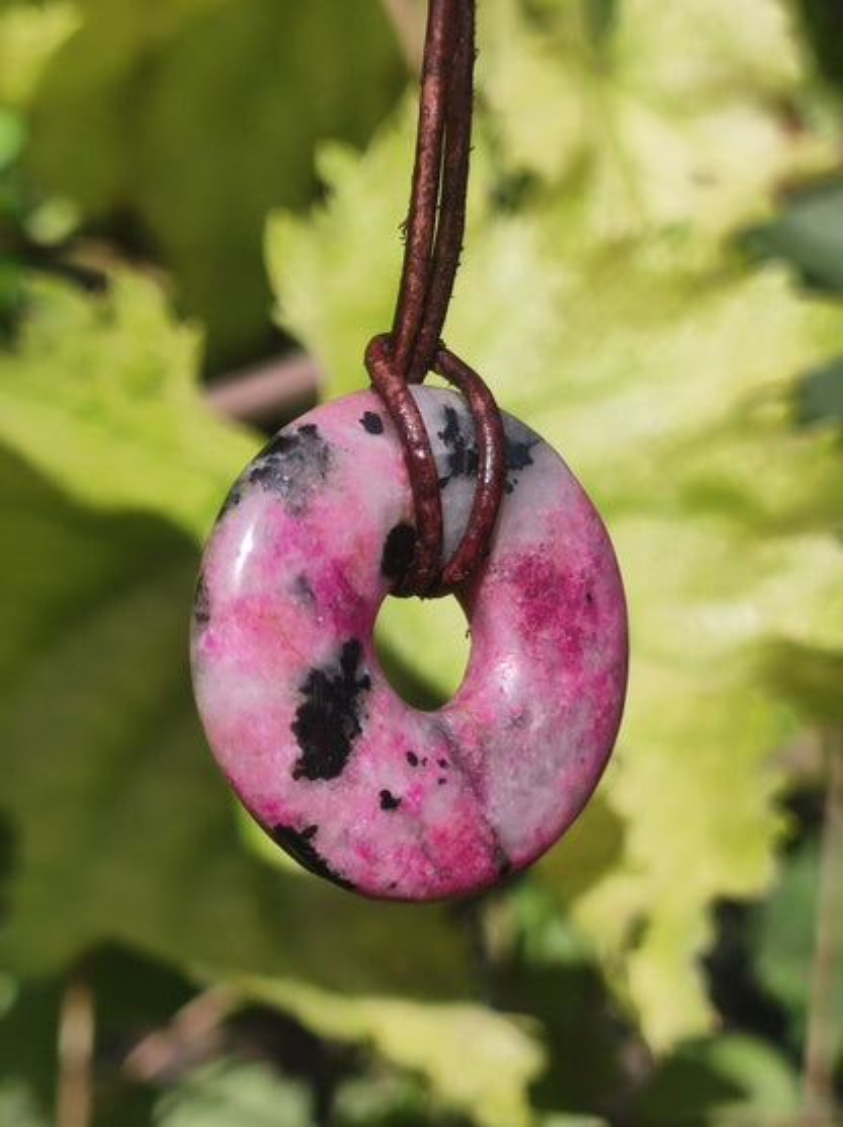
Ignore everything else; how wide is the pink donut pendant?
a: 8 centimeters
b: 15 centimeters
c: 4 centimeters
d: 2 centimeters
c: 4 centimeters

